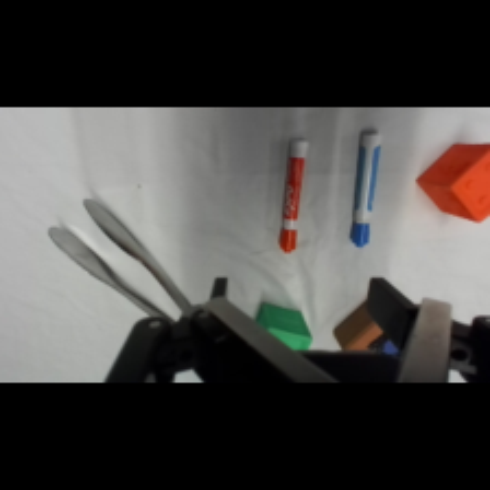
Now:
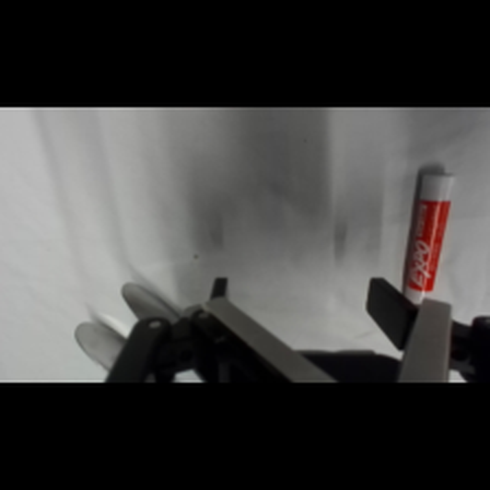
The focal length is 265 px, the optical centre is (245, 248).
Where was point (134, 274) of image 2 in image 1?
[93, 194]
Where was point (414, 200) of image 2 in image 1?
[287, 157]
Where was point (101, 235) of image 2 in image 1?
[70, 163]
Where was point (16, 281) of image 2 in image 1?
[2, 193]
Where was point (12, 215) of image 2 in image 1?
[2, 141]
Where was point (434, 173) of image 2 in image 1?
[299, 140]
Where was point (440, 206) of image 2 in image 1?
[299, 161]
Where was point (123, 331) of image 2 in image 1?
[84, 239]
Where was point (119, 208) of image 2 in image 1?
[84, 144]
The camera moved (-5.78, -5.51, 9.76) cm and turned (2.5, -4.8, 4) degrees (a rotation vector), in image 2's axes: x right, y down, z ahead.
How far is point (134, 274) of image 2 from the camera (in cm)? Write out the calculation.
In image 1: (93, 194)
Lens distortion: small
With the camera's turn undone = (93, 194) rotated by (-2.5, 4.8, -4) degrees = (119, 217)
Parallax in y = 217 − 274 = -57 px
Pixels from centre = 217 − 248 = -31 px
Depth = (focal length × move down − pixels from centre × move ahead) ÷ parallax = (265 × (-5.51) − (-31) × 9.76) ÷ (-57) = (-1460.15 − (-302.56)) ÷ (-57) = -1157.59 ÷ (-57) = 20.3 cm
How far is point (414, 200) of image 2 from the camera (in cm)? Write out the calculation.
In image 1: (287, 157)
Lens distortion: small
With the camera's turn undone = (287, 157) rotated by (-2.5, 4.8, -4) degrees = (303, 165)
Parallax in x = 303 − 414 = -111 px
Pixels from centre = 303 − 245 = 58 px
Depth = (focal length × move right − pixels from centre × move ahead) ÷ parallax = (265 × (-5.78) − 58 × 9.76) ÷ (-111) = (-1531.7 − 566.08) ÷ (-111) = -2097.78 ÷ (-111) = 18.9 cm
